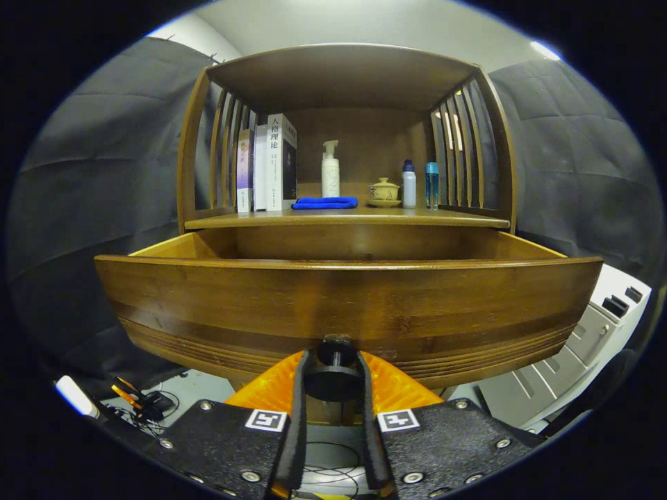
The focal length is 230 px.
deeper object, the round dark knob at (334, 375) vs the countertop at (347, 218):
The countertop
the folded blue cloth at (324, 203) distance from viewpoint:
499 mm
the lidded tea bowl at (384, 192) ↔ the round dark knob at (334, 375) distance:
491 mm
greater camera distance (the lidded tea bowl at (384, 192), point (450, 359)):
The lidded tea bowl at (384, 192)
direct distance the countertop at (347, 218)–the white pump bottle at (331, 170):
284 mm
point (428, 355) depth estimate:
142 mm
